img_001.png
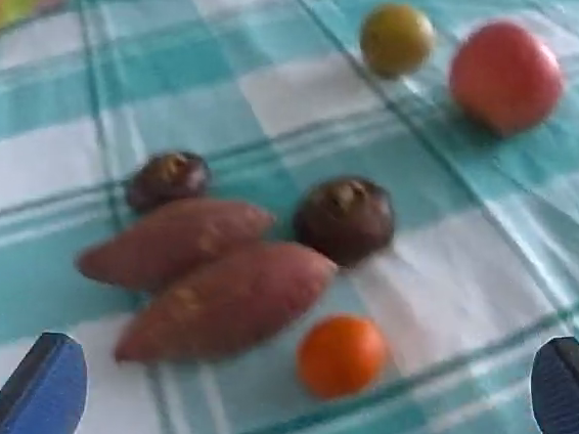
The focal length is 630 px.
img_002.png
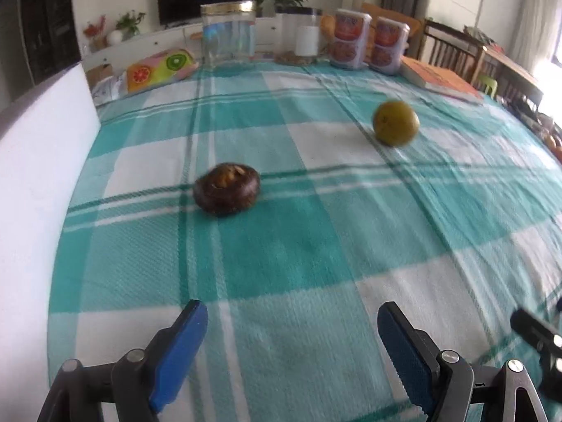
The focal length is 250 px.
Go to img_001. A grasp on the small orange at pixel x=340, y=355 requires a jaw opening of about 1.5 inches.
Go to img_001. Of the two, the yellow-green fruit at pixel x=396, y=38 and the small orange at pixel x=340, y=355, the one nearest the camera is the small orange.
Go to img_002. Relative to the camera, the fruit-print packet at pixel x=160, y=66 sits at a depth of 11.7 inches.
